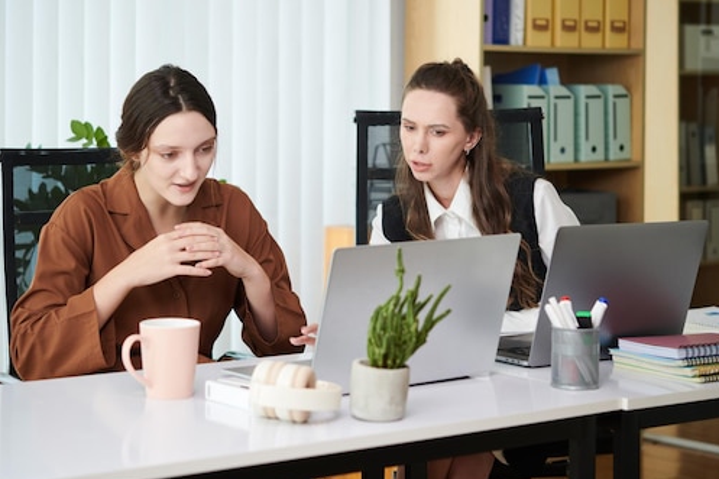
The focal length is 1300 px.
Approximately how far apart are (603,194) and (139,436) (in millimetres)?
3163

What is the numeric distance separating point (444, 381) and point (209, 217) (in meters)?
0.68

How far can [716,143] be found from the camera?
4526 millimetres

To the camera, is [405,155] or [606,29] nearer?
[405,155]

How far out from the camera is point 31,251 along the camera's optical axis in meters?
2.65

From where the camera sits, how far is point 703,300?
4509 millimetres

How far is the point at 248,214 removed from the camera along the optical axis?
8.29 feet

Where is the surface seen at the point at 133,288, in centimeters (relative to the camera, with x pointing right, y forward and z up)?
(-40, 228, -9)

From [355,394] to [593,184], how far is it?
319 centimetres

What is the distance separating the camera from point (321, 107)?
14.2 feet

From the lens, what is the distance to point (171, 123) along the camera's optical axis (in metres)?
2.32

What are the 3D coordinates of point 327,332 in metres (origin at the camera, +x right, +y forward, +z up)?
(-0.04, 1.81, -0.13)

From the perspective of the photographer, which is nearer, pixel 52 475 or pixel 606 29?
pixel 52 475

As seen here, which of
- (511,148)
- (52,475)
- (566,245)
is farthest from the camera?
(511,148)

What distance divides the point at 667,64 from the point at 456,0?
0.80 meters

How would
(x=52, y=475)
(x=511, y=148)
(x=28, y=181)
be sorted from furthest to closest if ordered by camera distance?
(x=511, y=148), (x=28, y=181), (x=52, y=475)

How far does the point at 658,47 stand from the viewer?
451cm

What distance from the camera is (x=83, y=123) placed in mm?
3546

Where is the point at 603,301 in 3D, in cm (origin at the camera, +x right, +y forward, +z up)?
(38, 203, -10)

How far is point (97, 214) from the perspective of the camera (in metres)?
2.34

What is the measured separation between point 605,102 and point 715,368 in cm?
260

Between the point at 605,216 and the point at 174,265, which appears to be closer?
the point at 174,265

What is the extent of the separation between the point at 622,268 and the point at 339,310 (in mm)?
534
